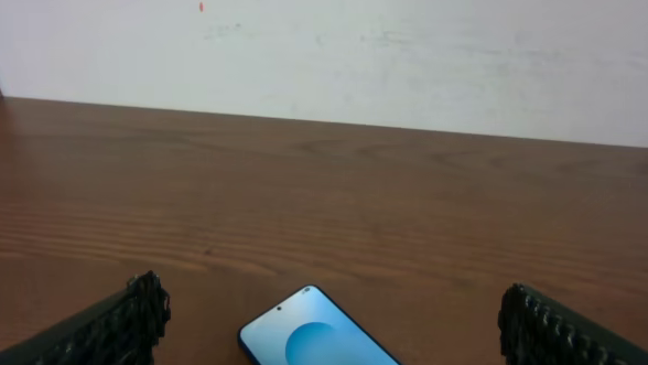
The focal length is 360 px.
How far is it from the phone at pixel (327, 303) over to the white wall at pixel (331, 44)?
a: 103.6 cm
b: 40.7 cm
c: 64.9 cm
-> b
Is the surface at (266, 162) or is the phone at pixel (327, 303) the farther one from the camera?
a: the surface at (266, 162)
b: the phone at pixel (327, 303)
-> a
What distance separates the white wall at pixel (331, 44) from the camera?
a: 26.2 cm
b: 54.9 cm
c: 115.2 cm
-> b
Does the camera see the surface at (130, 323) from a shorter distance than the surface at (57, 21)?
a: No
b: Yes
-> b
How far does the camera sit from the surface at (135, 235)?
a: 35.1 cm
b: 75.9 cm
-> a
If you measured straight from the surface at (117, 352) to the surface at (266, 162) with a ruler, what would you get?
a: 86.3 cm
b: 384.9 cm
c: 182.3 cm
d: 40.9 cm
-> d
